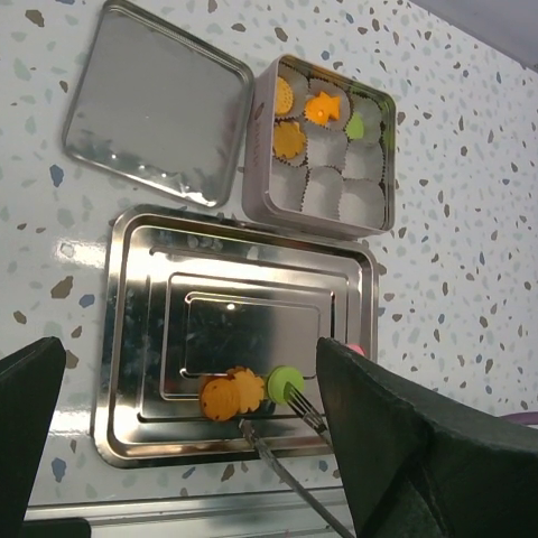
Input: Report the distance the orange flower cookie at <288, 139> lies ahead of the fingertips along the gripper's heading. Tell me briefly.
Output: Looks like 370 millimetres.
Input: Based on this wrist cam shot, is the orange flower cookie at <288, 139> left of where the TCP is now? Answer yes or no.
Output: no
